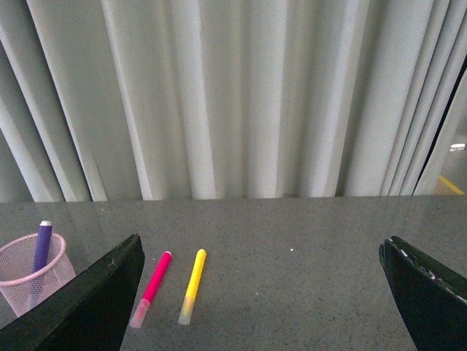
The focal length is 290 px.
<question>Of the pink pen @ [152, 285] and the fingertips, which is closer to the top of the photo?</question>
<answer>The fingertips are nearer the top of the photo than the pink pen @ [152, 285].</answer>
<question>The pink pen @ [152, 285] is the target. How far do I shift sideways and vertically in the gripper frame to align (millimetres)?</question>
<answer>Move 131mm to the left and 285mm down.</answer>
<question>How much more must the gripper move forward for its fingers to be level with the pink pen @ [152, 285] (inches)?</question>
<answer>About 8.6in.</answer>
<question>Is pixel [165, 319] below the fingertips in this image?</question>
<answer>Yes.</answer>
